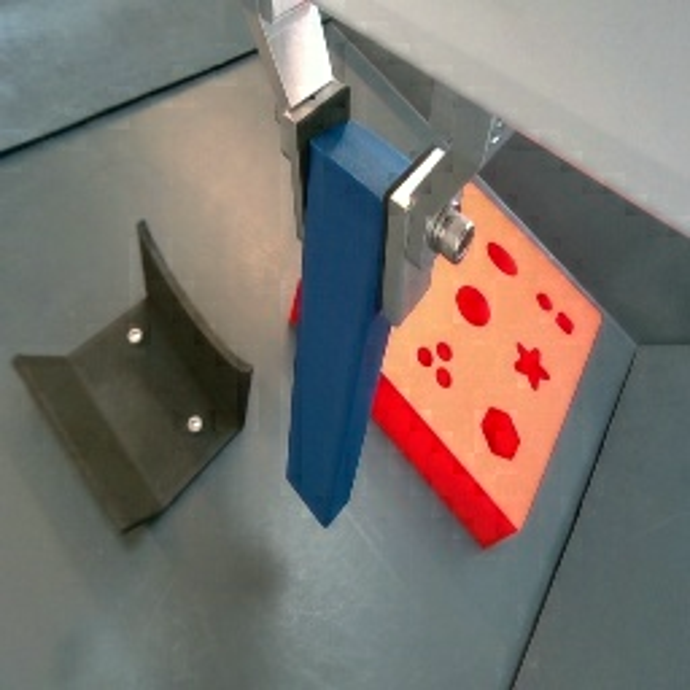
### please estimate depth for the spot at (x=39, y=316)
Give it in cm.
The spot at (x=39, y=316) sits about 33.0 centimeters away.

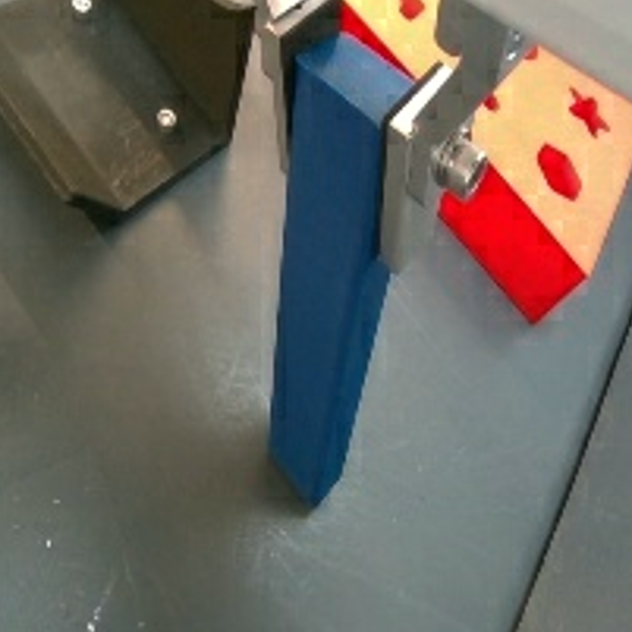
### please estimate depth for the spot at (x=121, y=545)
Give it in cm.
The spot at (x=121, y=545) sits about 20.1 centimeters away.

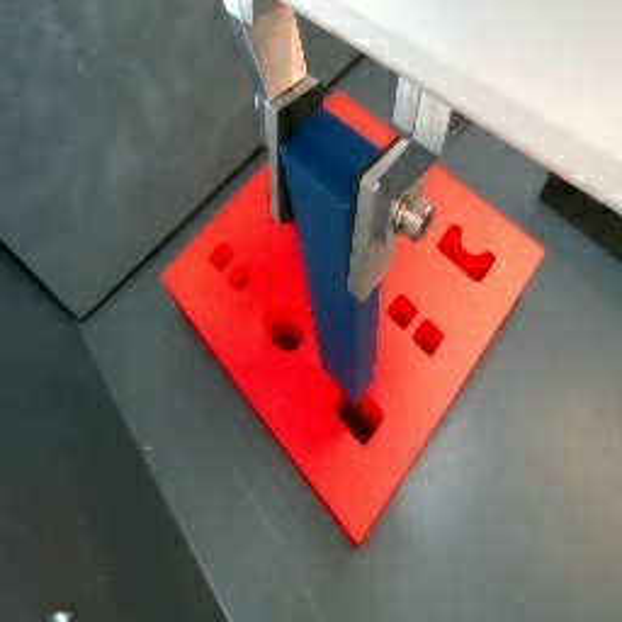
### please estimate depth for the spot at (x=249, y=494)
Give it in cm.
The spot at (x=249, y=494) sits about 30.7 centimeters away.

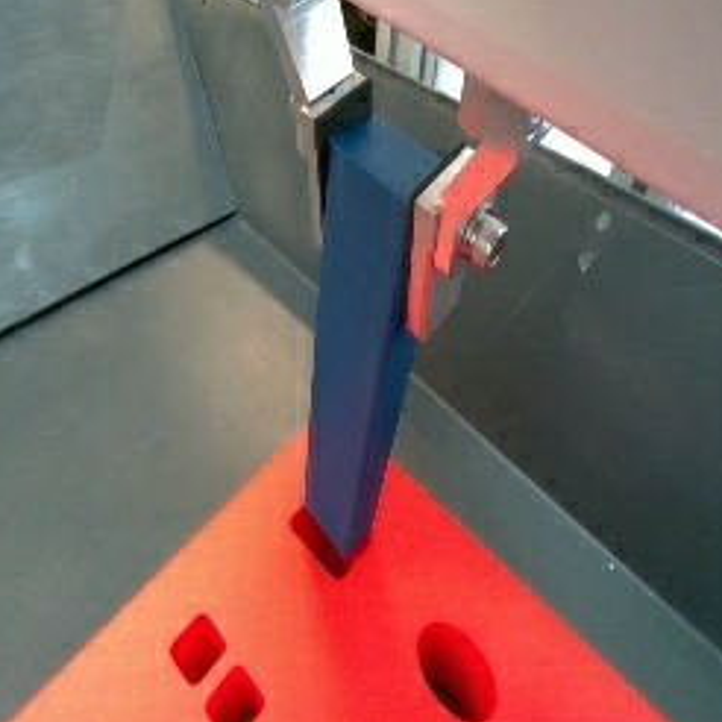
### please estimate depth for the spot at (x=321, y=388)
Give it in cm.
The spot at (x=321, y=388) sits about 17.7 centimeters away.

